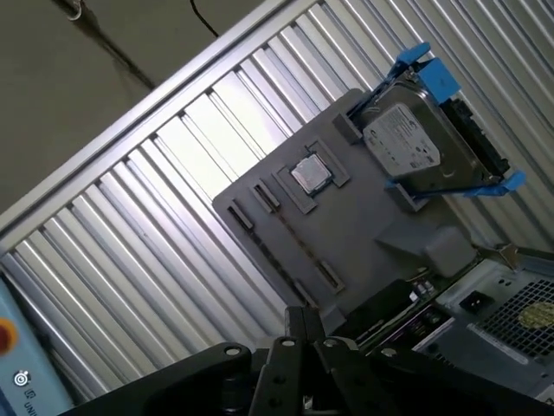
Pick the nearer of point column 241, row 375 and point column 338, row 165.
Point column 241, row 375.
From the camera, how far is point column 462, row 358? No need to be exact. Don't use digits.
Twenty-eight centimetres.
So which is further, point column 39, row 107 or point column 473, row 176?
Point column 39, row 107.
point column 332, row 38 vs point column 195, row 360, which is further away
Point column 332, row 38.
